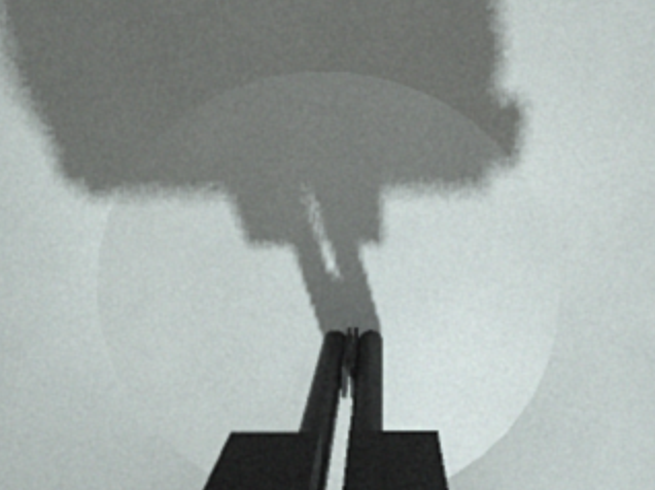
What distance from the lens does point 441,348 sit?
135 millimetres

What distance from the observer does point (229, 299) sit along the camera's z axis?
0.140m

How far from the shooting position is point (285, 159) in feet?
0.409

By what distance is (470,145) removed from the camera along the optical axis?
11.6cm

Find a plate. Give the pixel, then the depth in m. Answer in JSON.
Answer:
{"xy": [307, 176], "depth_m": 0.125}
